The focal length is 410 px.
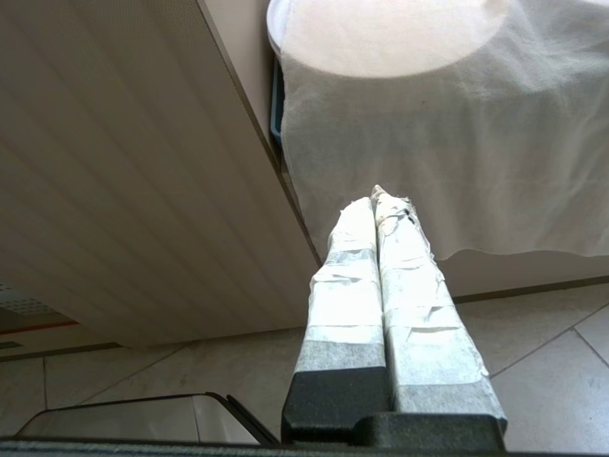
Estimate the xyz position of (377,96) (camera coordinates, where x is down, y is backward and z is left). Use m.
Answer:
(-0.115, -0.348, -0.064)

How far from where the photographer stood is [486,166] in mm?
388

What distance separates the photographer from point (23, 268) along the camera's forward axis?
528 millimetres

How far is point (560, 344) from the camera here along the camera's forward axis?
60.9cm

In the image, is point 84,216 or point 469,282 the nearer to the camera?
point 84,216

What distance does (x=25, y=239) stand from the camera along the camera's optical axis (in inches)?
18.70

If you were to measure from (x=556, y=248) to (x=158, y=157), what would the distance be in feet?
1.59

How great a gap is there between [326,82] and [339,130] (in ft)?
0.14

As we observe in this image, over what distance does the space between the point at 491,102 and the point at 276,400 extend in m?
0.57

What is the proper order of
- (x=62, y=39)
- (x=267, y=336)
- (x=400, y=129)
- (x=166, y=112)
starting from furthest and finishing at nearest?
1. (x=267, y=336)
2. (x=400, y=129)
3. (x=166, y=112)
4. (x=62, y=39)

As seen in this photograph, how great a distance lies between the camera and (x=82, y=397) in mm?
797

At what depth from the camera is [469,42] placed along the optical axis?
1.124ft

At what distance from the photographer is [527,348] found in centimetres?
61.9

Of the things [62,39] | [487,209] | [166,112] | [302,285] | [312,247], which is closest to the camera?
[62,39]

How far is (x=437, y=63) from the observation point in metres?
0.34

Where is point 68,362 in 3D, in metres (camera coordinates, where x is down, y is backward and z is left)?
(0.267, -0.845, 0.469)

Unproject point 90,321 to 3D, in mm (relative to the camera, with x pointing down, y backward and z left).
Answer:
(146, -666, 335)

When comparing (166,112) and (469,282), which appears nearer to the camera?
(166,112)

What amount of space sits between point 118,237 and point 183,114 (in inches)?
8.33

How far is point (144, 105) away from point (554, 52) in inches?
13.92

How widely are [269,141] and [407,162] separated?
0.439ft

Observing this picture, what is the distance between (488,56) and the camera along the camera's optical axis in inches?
13.24

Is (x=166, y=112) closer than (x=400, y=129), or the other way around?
(x=166, y=112)
